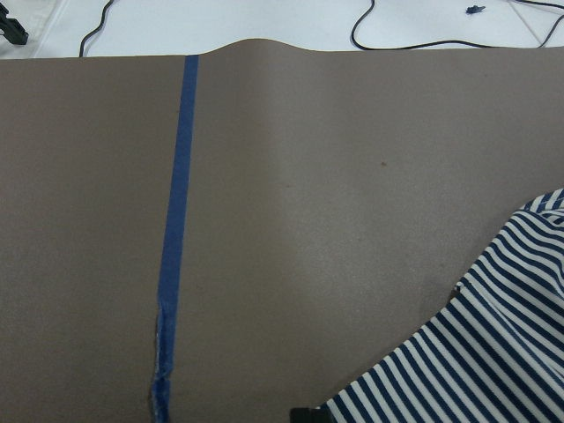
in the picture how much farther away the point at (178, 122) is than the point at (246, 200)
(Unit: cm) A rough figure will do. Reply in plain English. Around 3 cm deeper.
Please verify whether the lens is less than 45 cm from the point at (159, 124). Yes
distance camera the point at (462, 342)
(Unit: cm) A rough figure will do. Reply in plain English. Its depth is about 18 cm.
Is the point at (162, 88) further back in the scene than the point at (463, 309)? Yes
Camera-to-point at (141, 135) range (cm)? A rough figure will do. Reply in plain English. The point at (141, 135) sits about 26 cm away.
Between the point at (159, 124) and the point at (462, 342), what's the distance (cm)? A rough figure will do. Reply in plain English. ~21 cm
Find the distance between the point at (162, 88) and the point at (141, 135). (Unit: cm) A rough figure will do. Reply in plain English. Roughly 5 cm.
